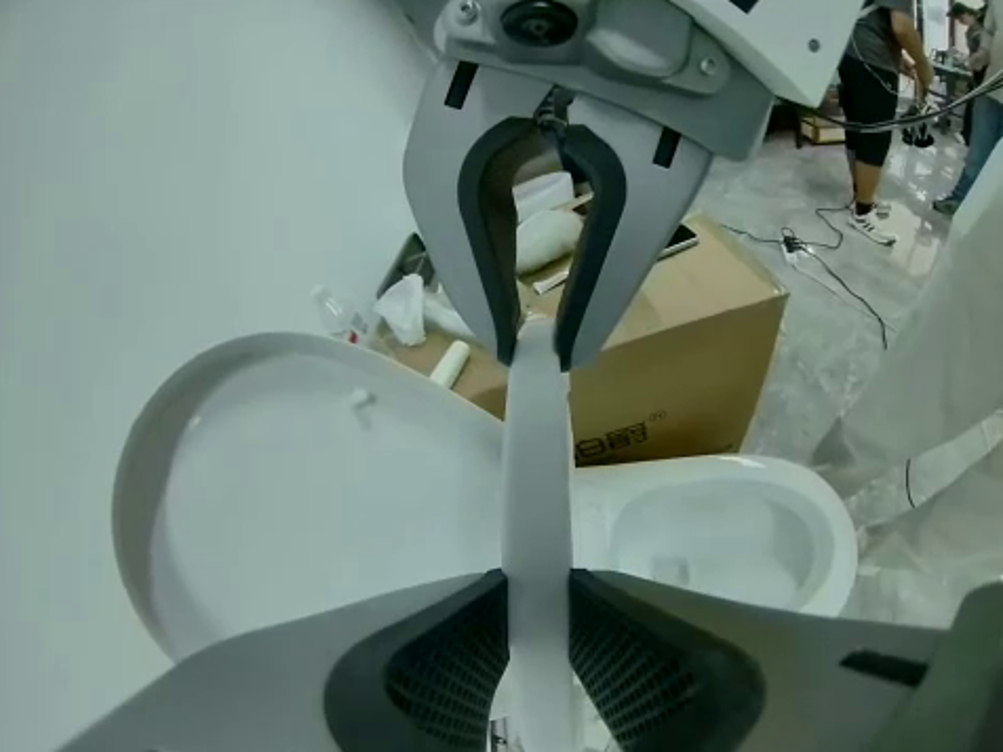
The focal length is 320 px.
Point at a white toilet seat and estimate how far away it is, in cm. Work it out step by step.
Position in the image: (536, 512)
Endpoints: (503, 547), (572, 544)
Apparent size = √((572 - 503)² + (547 - 544)²) = 69 px
True size ≈ 2.5 cm
Distance from the camera = focal length × true size / apparent size = 320 × 2.5 / 69 = 11.6 cm
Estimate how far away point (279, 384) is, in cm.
25.3
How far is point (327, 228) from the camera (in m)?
0.610
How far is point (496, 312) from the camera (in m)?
0.122
